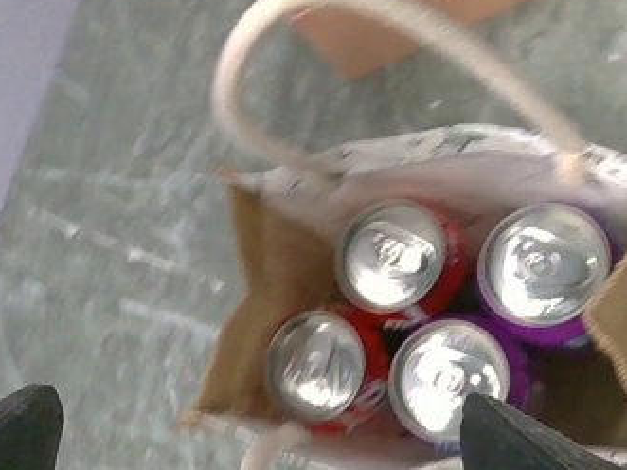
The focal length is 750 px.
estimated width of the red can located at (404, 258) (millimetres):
63
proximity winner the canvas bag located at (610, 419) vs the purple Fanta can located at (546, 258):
purple Fanta can
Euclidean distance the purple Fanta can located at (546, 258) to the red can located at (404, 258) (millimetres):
65
